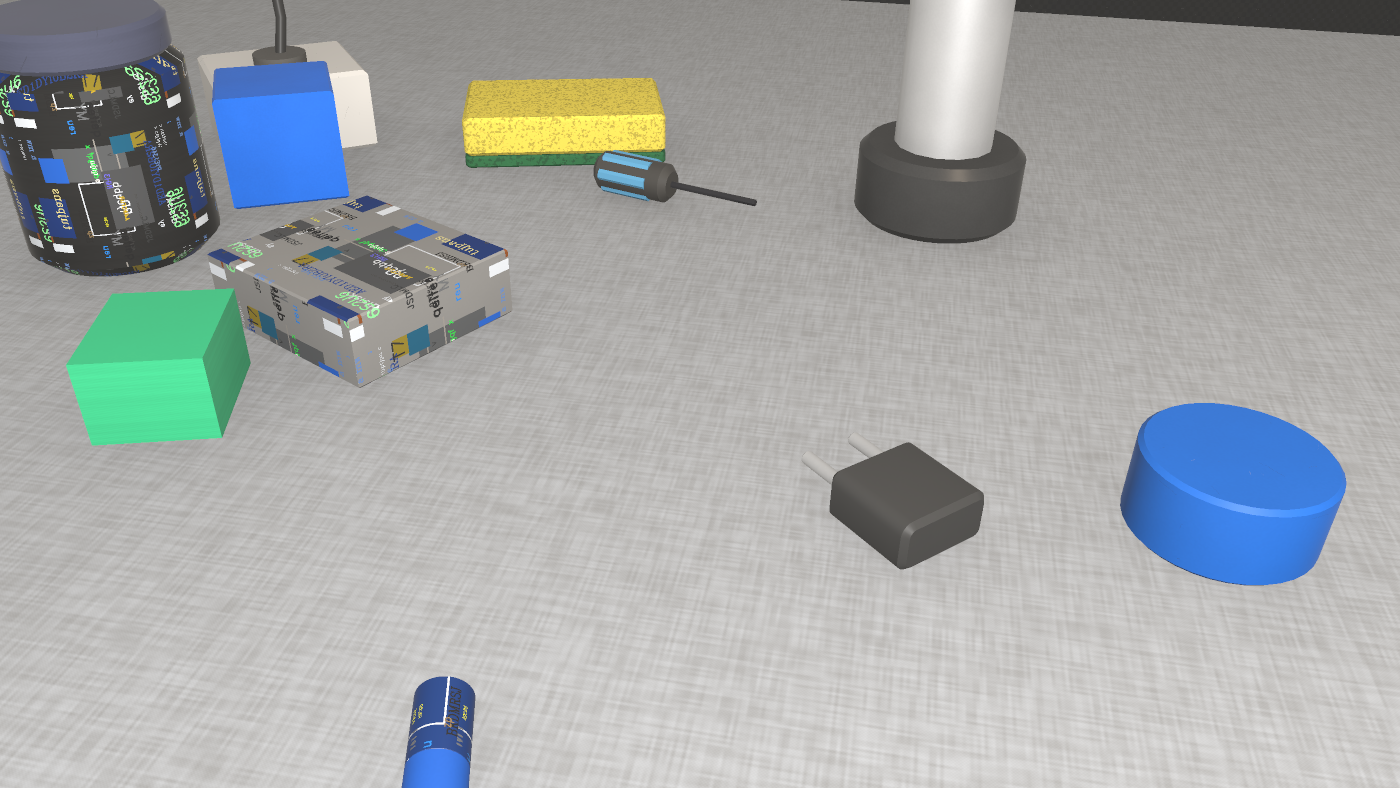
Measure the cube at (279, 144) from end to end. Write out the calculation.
True span ≈ 6.6 cm
Edge pixels: (267, 65), (288, 203)
Span in the image = √((288 - 267)² + (203 - 65)²) = 140 px
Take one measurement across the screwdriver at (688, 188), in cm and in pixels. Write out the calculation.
True span ≈ 8.2 cm
Edge pixels: (594, 167), (756, 203)
Span in the image = √((756 - 594)² + (203 - 167)²) = 166 px
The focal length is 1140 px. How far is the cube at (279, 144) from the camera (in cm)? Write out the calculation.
Depth = focal length · true span / span in the image = 1140 · 6.6 / 140 = 53.7 cm
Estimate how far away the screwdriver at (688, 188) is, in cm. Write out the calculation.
Depth = focal length · true span / span in the image = 1140 · 8.2 / 166 = 56.3 cm
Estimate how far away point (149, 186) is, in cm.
45.2
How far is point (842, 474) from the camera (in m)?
0.332
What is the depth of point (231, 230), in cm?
50.7
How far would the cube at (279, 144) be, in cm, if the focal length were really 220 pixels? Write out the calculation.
Depth = focal length · true span / span in the image = 220 · 6.6 / 140 = 10.4 cm
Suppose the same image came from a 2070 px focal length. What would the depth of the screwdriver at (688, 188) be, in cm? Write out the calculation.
Depth = focal length · true span / span in the image = 2070 · 8.2 / 166 = 102.3 cm
